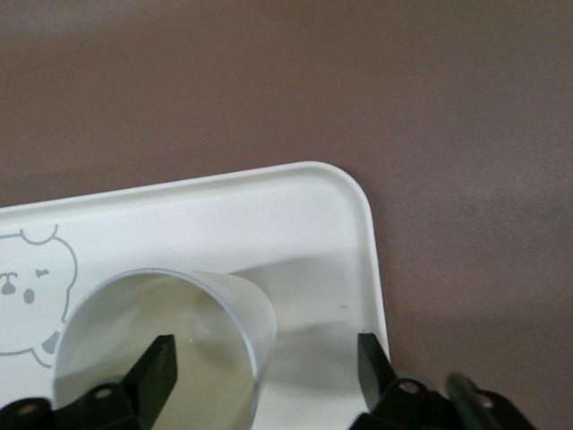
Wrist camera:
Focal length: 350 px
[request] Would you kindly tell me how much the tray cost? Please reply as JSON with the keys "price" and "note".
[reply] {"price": null, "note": "The photo doesn't show what the tray cost."}
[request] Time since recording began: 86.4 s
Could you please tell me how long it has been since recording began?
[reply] It has been 86.4 seconds since recording began.
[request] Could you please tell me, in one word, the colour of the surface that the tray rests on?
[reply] Brown
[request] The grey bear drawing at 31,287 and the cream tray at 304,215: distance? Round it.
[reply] 18cm
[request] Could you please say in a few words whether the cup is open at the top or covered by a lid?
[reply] Open, with no lid
